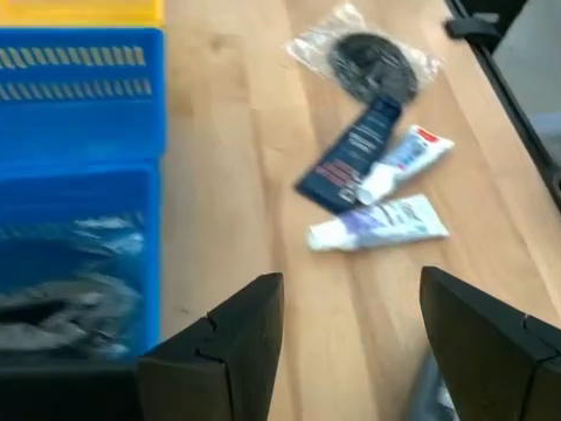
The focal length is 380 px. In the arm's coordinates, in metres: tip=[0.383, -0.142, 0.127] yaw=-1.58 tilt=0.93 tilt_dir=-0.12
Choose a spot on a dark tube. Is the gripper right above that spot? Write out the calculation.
Dark tube: pixel (346, 154)
Going straight down, the gripper lands at: (299, 368)
Offset right in the picture ~ 0.029 m
Offset up in the picture ~ 0.144 m
Picture right, in the arm's axes = (cos(yaw), sin(yaw)) = (cos(-1.58), sin(-1.58)) = (-0.009, -1.000)
Picture up, in the arm's axes = (-sin(yaw), cos(yaw)) = (1.000, -0.009)
Move = offset right * picture right + offset up * picture up = 0.029 * (-0.009, -1.000) + 0.144 * (1.000, -0.009) = (0.144, -0.030) m
Target = tip + move = (0.383, -0.142) + (0.144, -0.030) = (0.527, -0.172) m
Distance to move = sqrt(0.144**2 + (-0.030)**2) = 0.147 m
Lined up (within 0.02 m)? 0.147 >= 0.02, so no
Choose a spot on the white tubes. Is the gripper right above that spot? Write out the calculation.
White tubes: pixel (380, 225)
Going straight down, the gripper lands at: (299, 368)
Offset right in the picture ~ 0.049 m
Offset up in the picture ~ 0.087 m
Picture right, in the arm's axes = (cos(yaw), sin(yaw)) = (cos(-1.58), sin(-1.58)) = (-0.009, -1.000)
Picture up, in the arm's axes = (-sin(yaw), cos(yaw)) = (1.000, -0.009)
Move = offset right * picture right + offset up * picture up = 0.049 * (-0.009, -1.000) + 0.087 * (1.000, -0.009) = (0.087, -0.050) m
Target = tip + move = (0.383, -0.142) + (0.087, -0.050) = (0.470, -0.192) m
Distance to move = sqrt(0.087**2 + (-0.050)**2) = 0.100 m
Lined up (within 0.02 m)? 0.100 >= 0.02, so no
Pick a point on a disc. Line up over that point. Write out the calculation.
Disc: pixel (369, 61)
Going straight down, the gripper lands at: (299, 368)
Offset right in the picture ~ 0.053 m
Offset up in the picture ~ 0.250 m
Picture right, in the arm's axes = (cos(yaw), sin(yaw)) = (cos(-1.58), sin(-1.58)) = (-0.009, -1.000)
Picture up, in the arm's axes = (-sin(yaw), cos(yaw)) = (1.000, -0.009)
Move = offset right * picture right + offset up * picture up = 0.053 * (-0.009, -1.000) + 0.250 * (1.000, -0.009) = (0.250, -0.055) m
Target = tip + move = (0.383, -0.142) + (0.250, -0.055) = (0.633, -0.197) m
Distance to move = sqrt(0.250**2 + (-0.055)**2) = 0.256 m
Lined up already (within 0.02 m)? 0.256 >= 0.02, so no
